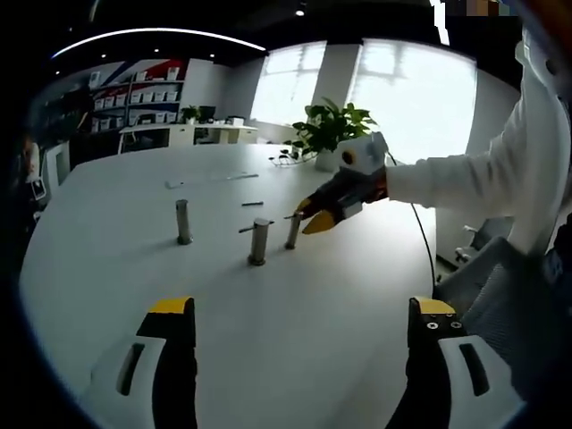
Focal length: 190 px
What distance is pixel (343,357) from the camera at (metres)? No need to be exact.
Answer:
Around 0.15 metres
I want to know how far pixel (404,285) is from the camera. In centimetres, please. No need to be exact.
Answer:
Around 27 centimetres
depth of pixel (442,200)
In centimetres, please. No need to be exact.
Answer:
Around 26 centimetres
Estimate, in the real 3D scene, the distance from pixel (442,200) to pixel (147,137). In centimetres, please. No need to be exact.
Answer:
Around 523 centimetres
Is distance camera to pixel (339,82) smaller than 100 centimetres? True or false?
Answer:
False
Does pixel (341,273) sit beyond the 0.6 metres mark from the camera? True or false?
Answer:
False
